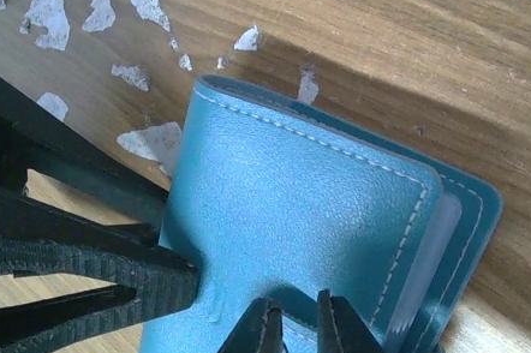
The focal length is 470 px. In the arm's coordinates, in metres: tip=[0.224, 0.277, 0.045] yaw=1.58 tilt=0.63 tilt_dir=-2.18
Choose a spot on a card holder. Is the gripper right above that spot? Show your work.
Card holder: at (293, 202)
Spot straight below the gripper: (332, 298)
Gap right in the image ≈ -0.010 m
Gap up in the image ≈ 0.022 m
Image right, in the arm's axes = (cos(yaw), sin(yaw)) = (cos(1.58), sin(1.58)) = (-0.009, 1.000)
Image up, in the arm's axes = (-sin(yaw), cos(yaw)) = (-1.000, -0.009)
Move = gap right · image right + gap up · image up = -0.010 · (-0.009, 1.000) + 0.022 · (-1.000, -0.009) = (-0.022, -0.010) m
Goal = tip + move = (0.224, 0.277) + (-0.022, -0.010) = (0.202, 0.267) m
Length of the move = √((-0.022)² + (-0.010)²) = 0.024 m
Lined up (within 0.02 m)? 0.024 ≥ 0.02, so no
